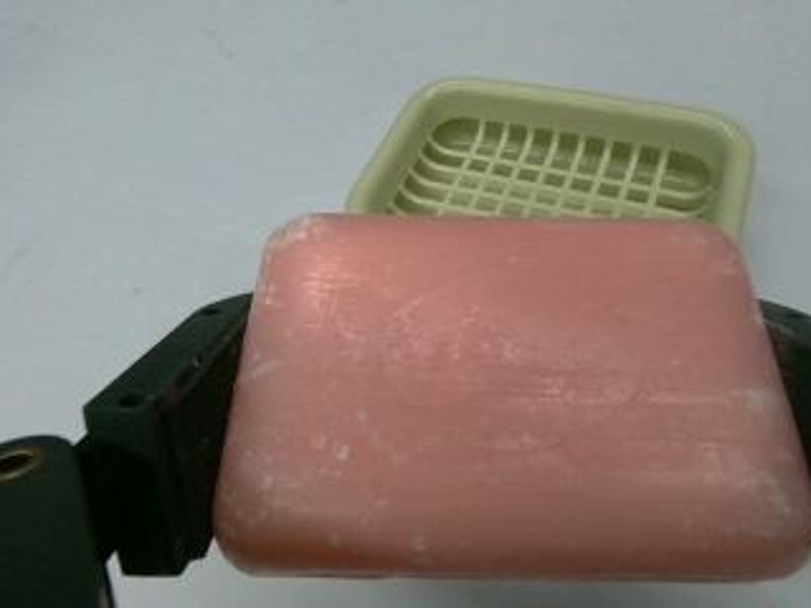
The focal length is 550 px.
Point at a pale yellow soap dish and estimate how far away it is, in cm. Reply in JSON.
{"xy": [571, 158], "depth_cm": 20.8}
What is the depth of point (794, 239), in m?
0.189
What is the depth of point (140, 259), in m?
0.229
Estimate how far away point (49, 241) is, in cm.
24.4
